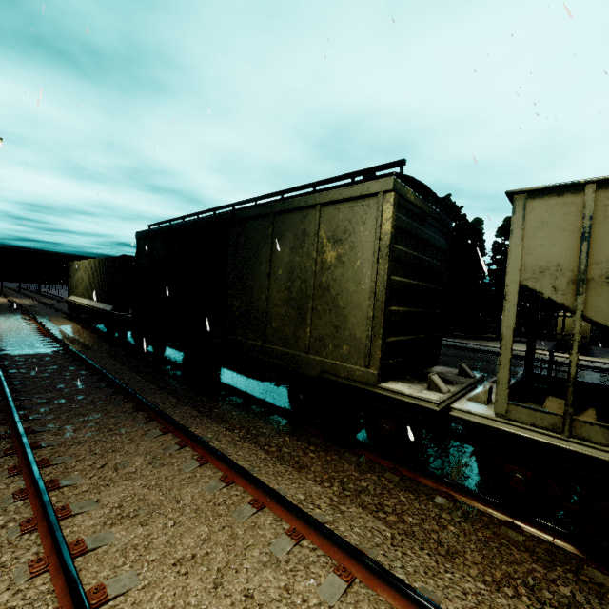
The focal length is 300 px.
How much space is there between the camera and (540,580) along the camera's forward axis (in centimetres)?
326

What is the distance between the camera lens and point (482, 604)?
2959mm

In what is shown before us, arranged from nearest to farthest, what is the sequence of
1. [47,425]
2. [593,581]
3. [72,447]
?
1. [593,581]
2. [72,447]
3. [47,425]

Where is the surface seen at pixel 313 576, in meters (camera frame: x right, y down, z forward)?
(0.09, 2.73, 3.06)

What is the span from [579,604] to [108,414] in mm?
7731

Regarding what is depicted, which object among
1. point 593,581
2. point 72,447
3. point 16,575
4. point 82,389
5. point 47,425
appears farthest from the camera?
point 82,389

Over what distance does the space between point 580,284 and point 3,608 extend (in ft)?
20.5

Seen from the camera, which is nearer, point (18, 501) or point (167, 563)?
point (167, 563)

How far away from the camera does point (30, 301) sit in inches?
1390

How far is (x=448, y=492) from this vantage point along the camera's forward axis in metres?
4.54

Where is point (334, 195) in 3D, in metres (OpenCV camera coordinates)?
(0.55, -2.01, 5.62)

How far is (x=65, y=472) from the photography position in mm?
4406

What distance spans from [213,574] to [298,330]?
12.8 ft

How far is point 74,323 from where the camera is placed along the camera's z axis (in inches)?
774

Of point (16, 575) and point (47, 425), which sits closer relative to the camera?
point (16, 575)

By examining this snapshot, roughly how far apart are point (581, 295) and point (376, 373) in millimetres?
2763

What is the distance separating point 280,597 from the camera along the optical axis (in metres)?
2.83

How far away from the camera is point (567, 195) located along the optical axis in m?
3.51

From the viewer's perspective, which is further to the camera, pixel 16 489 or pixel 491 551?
pixel 16 489

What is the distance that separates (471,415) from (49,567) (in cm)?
490

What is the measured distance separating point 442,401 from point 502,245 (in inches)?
1516

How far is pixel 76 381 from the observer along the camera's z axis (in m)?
8.45

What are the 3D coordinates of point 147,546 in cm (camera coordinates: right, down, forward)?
(-168, 260, 327)
